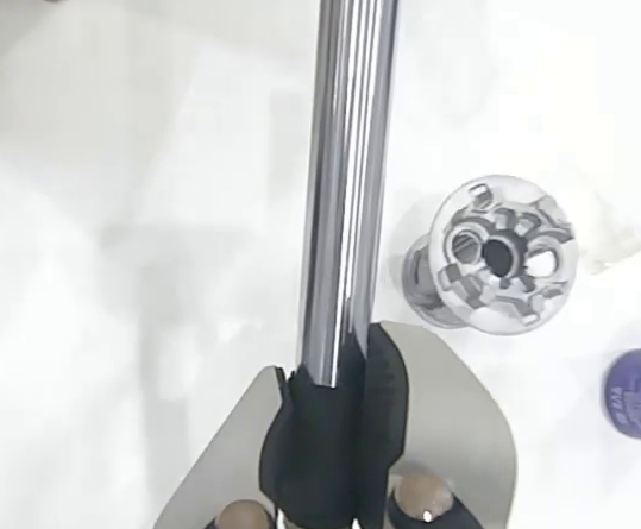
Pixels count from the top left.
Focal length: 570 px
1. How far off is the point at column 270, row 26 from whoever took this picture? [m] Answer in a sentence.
Its depth is about 0.267 metres.
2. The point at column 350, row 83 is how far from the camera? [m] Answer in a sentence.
That's 0.118 metres.
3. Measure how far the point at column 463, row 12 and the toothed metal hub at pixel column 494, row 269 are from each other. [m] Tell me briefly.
0.139 metres
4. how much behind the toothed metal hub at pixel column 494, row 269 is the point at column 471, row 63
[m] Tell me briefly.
Around 0.068 metres deeper.
